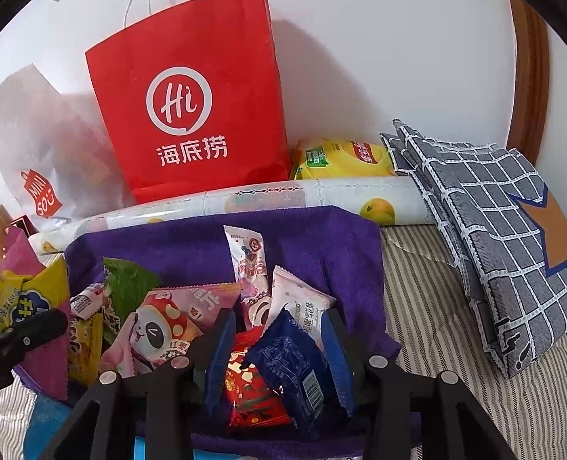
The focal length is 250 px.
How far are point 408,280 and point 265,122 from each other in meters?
0.22

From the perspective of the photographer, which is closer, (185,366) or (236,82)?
(185,366)

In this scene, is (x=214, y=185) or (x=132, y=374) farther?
(x=214, y=185)

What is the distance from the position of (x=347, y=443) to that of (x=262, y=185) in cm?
24.3

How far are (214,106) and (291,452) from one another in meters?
0.30

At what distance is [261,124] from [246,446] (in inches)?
10.86

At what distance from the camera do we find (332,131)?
368 mm

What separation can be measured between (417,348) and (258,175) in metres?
0.24

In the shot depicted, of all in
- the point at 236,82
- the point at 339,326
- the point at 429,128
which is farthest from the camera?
the point at 429,128

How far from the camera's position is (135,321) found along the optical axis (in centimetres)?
12.8

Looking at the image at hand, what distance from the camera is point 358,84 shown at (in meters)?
0.32

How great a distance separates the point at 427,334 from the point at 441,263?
0.09m

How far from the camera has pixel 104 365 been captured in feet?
0.38

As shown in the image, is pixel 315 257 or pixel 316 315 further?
pixel 315 257

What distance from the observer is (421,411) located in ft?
0.18

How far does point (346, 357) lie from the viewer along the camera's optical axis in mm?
72

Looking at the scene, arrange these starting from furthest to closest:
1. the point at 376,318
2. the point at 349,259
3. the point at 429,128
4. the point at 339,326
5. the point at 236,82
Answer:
the point at 429,128 → the point at 236,82 → the point at 349,259 → the point at 376,318 → the point at 339,326

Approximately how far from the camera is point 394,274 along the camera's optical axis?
0.711 ft

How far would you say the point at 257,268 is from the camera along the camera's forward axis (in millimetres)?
197

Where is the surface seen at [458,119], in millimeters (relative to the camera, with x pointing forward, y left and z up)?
(327, -307, 203)

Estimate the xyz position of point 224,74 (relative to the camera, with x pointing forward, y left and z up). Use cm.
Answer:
(21.6, 5.9, 16.2)

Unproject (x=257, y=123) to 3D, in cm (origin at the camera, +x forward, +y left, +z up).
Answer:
(25.2, 2.7, 11.6)

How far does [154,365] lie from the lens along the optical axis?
114 millimetres
